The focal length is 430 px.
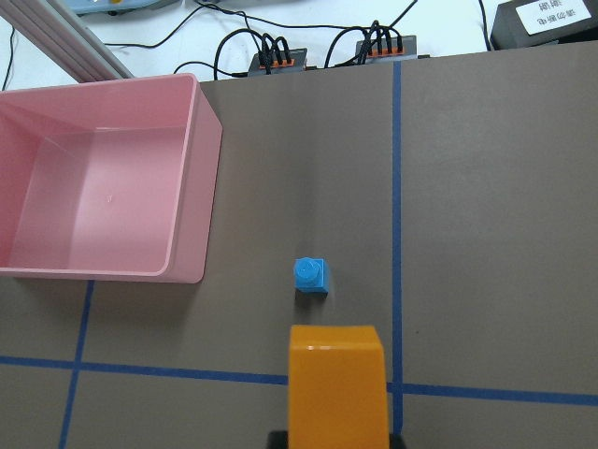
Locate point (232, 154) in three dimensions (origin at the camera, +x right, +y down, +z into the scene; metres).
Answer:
(-0.091, -0.091, 0.579)

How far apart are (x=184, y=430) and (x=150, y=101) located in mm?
403

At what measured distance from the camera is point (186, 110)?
1.885 ft

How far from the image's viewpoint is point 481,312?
452mm

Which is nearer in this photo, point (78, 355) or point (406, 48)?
point (78, 355)

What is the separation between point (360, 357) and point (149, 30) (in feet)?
2.847

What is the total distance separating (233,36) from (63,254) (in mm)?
437

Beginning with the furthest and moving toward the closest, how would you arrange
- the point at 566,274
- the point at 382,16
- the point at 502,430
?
1. the point at 382,16
2. the point at 566,274
3. the point at 502,430

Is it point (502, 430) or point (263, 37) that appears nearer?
point (502, 430)

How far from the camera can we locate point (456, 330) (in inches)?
17.80

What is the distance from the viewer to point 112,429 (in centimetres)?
50.4

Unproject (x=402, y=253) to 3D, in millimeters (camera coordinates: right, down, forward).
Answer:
(115, 35, 489)

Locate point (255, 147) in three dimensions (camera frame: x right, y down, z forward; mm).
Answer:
(-59, -101, 574)

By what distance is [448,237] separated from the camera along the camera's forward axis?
483 mm

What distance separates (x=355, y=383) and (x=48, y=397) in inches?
21.15

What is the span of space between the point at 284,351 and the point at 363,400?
0.356m

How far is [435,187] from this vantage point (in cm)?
50.3

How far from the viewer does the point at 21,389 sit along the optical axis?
546 mm

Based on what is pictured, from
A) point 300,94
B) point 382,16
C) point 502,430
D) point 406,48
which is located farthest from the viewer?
point 382,16

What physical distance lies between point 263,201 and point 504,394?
339mm

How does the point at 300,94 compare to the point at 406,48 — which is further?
the point at 406,48

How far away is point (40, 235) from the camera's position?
0.609 m

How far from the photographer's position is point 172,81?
52.1 centimetres
